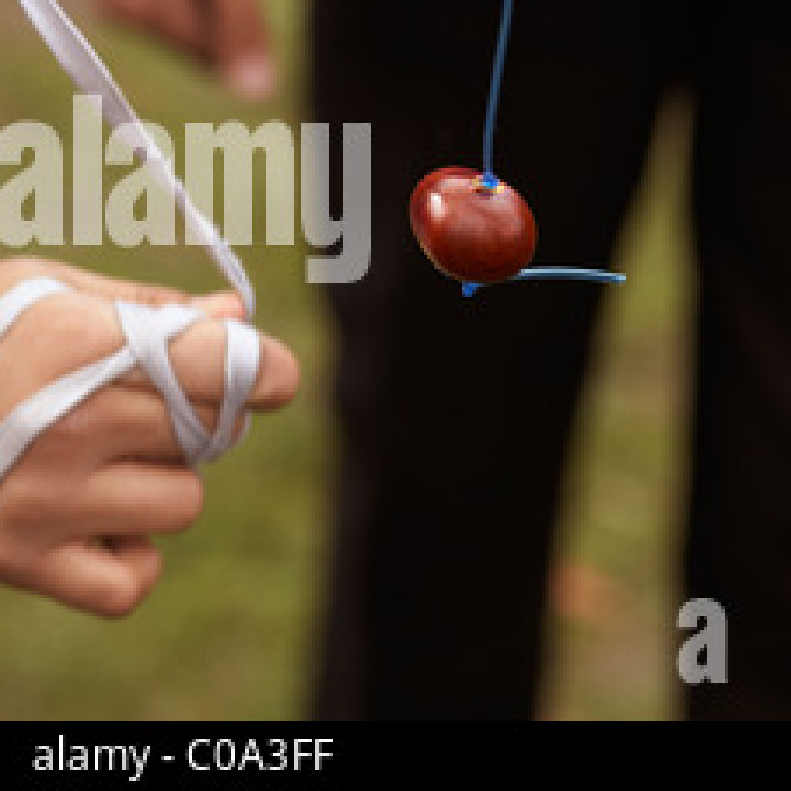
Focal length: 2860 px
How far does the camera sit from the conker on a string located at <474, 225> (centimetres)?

Roughly 66.4 cm

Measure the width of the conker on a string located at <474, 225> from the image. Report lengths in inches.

Roughly 1.2 in

